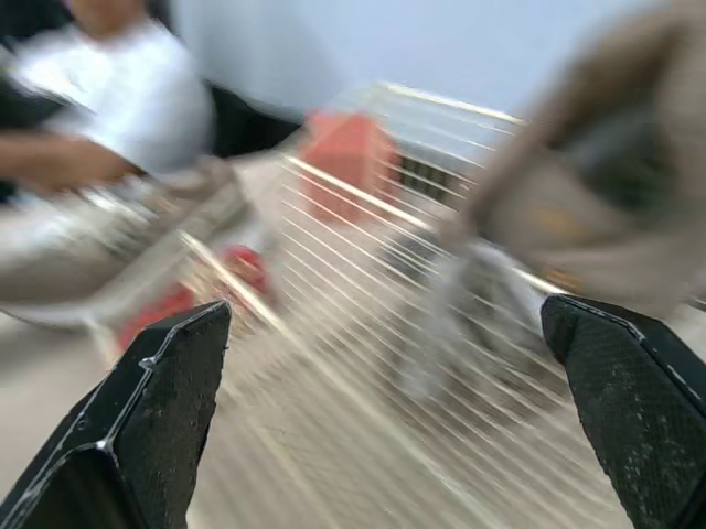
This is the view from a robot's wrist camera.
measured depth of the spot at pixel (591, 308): 8.4 centimetres
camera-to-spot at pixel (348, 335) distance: 37.3 centimetres
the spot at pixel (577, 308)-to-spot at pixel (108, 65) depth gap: 74.4 centimetres
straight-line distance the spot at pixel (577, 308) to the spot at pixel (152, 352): 8.0 centimetres
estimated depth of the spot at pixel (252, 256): 37.8 centimetres
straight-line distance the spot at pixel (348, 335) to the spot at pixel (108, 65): 79.6 centimetres
